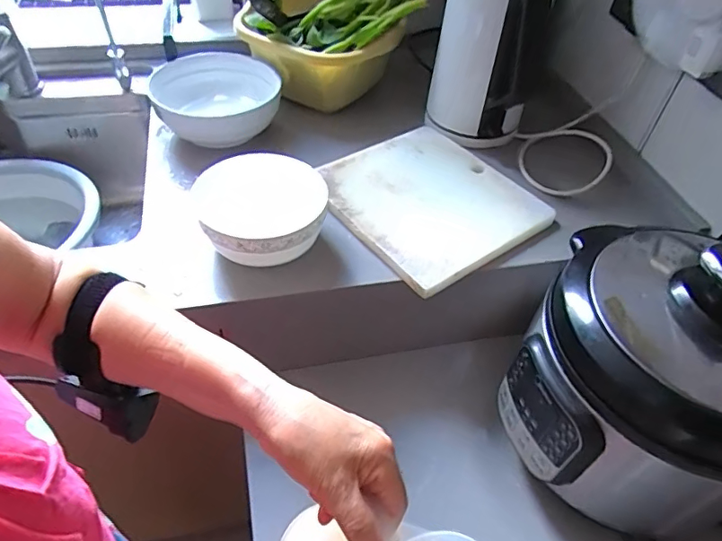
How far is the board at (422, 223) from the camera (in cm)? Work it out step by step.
Edges: (318, 169), (554, 220)
Physical size ≈ 31.4 cm
Size in pixels = sqrt((554 - 318)^2 + (220 - 169)^2) = 241 px
Focal length ≈ 510 px
Distance from the camera = focal length * physical size / size in pixels = 510 * 31.4 / 241 = 66.4 cm
